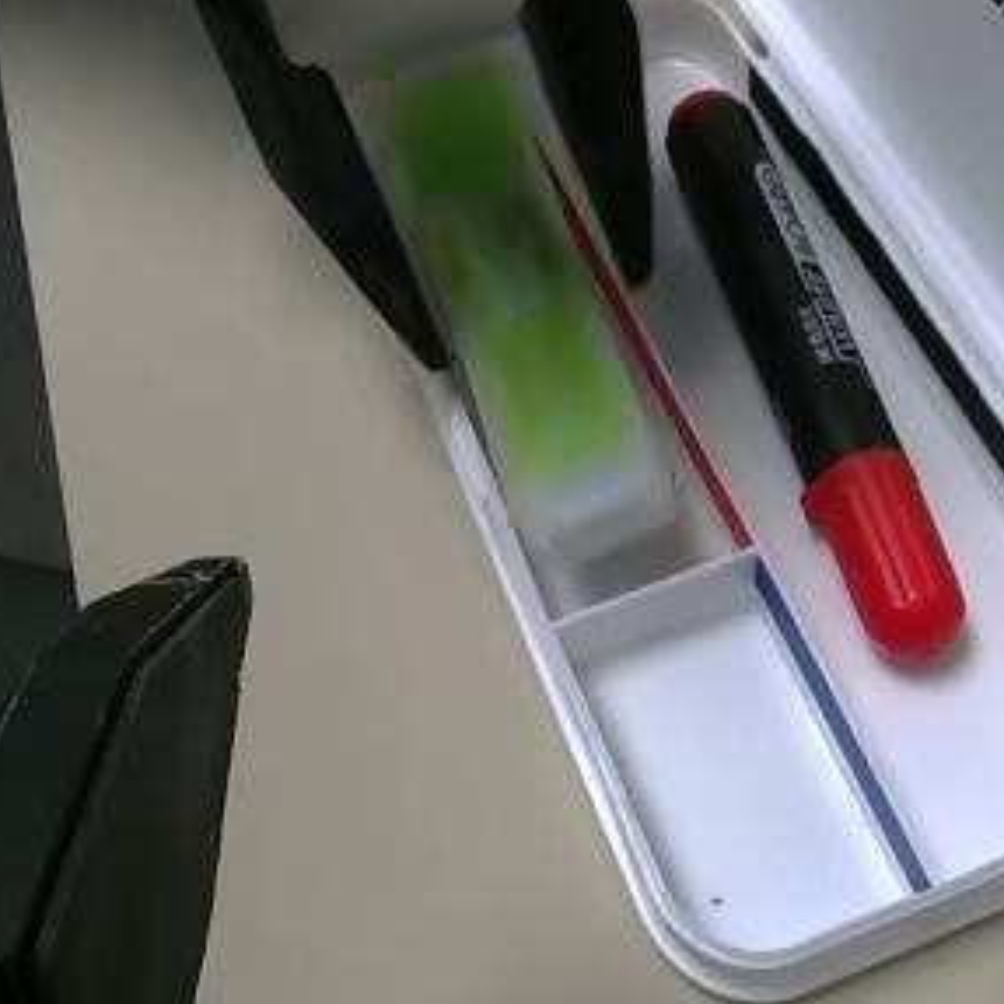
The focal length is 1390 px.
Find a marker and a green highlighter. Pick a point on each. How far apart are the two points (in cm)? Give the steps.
Marker: at (792, 302), depth ≈ 24.1 cm
Green highlighter: at (512, 302), depth ≈ 23.5 cm
Difference across the image ≈ 4.9 cm
Depth difference = 24.1 - 23.5 = 0.6 cm
Distance = sqrt(difference across the image^2 + depth difference^2) = sqrt(4.9^2 + 0.6^2) = 4.9 cm
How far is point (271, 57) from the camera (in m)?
0.23
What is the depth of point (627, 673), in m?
0.22
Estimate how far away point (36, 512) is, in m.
1.17
